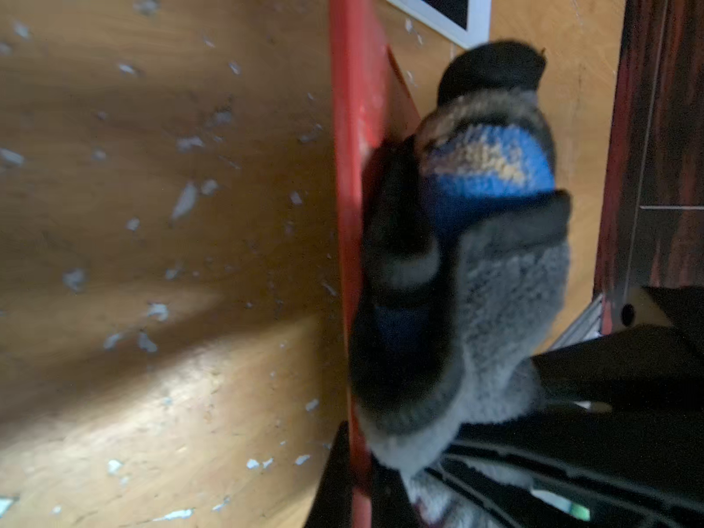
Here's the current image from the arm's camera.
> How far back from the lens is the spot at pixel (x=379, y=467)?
About 2.9 inches
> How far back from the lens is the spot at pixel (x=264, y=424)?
About 5.7 inches
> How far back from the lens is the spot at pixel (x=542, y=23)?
About 10.2 inches
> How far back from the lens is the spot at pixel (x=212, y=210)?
About 4.6 inches
